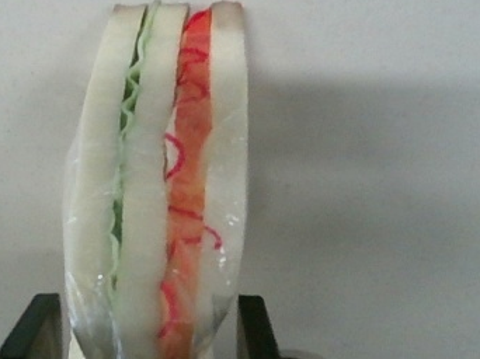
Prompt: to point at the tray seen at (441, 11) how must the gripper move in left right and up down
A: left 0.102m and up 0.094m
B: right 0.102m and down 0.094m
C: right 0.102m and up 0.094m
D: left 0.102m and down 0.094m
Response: C

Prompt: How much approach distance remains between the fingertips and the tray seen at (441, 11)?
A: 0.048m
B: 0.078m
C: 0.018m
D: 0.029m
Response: A

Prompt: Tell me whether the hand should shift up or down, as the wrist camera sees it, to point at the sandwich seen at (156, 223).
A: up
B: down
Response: A

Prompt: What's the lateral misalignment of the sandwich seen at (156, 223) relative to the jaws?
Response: Right 0.003m

